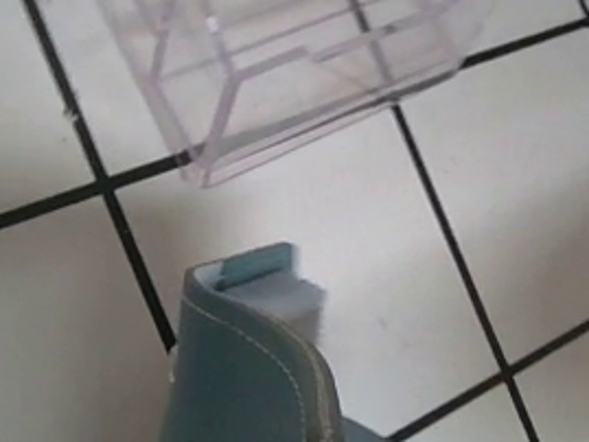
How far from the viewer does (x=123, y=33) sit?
246 millimetres

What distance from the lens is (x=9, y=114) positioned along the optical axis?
0.748ft

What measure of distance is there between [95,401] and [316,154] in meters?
0.099

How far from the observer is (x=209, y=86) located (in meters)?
0.253

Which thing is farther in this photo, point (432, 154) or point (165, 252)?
point (432, 154)

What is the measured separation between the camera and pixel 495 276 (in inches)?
11.26

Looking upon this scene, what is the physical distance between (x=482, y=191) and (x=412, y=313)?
0.052 m

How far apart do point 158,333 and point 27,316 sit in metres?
0.035

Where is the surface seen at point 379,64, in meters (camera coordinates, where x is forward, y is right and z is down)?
(0.281, 0.028, -0.050)

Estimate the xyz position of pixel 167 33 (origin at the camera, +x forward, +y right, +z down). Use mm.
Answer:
(246, -36, -53)

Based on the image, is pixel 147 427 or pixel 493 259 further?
pixel 493 259

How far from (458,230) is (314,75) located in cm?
6.9

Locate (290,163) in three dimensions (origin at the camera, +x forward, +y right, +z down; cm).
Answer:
(26.1, -0.1, -1.7)

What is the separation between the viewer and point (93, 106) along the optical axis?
238 mm

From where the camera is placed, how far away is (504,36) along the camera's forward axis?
30.9cm

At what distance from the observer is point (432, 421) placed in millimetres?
265

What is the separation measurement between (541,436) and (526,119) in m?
0.109

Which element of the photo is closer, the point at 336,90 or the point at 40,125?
the point at 40,125

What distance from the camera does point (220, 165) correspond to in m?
0.250

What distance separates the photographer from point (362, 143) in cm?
27.4

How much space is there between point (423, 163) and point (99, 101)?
0.106m
